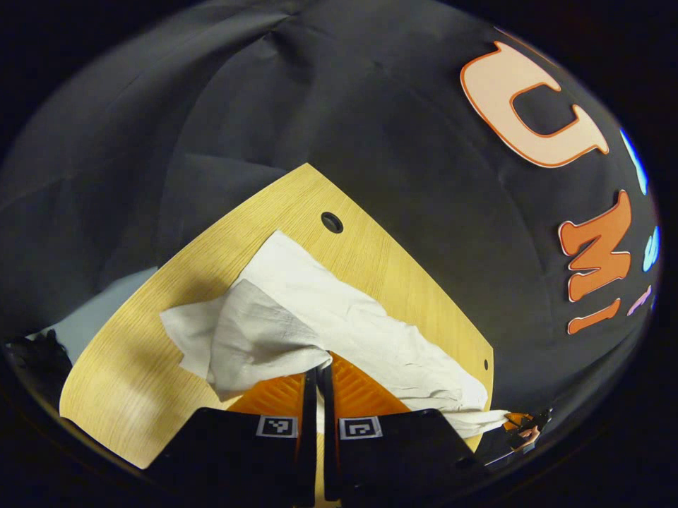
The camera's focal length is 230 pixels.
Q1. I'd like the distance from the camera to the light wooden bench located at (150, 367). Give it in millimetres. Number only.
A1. 148

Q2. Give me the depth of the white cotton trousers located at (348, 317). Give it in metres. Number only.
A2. 0.376

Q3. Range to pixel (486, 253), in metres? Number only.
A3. 0.564

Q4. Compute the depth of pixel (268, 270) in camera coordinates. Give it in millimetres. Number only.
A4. 328

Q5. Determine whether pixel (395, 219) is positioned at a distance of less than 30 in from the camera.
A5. Yes.

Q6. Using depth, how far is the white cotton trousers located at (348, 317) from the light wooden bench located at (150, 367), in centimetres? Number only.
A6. 31.5

